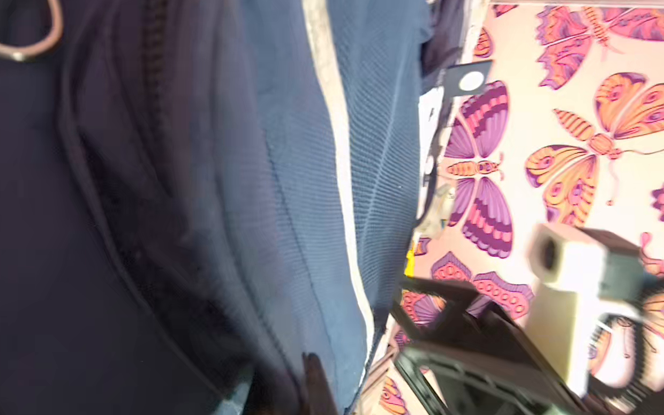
[request] Which object, the spot at (659, 204) or the spot at (377, 5), has more distance to the camera?
[reply] the spot at (659, 204)
[request] Depth estimate for the spot at (609, 179), please. Measure in inches.
[reply] 27.1 inches
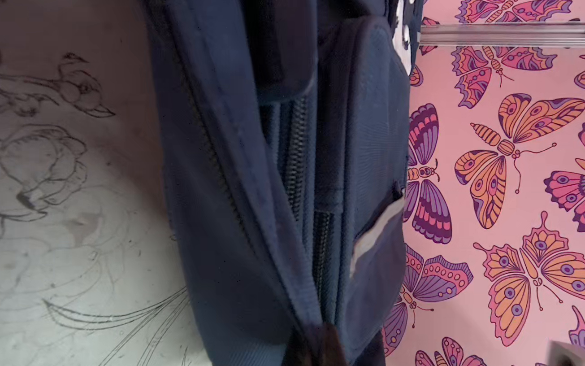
[request] Which object, the spot at (420, 99) or the spot at (99, 224), has more distance to the camera?
[reply] the spot at (420, 99)
[request] Depth estimate for the spot at (424, 235), please. Measure in inches.
[reply] 28.2 inches
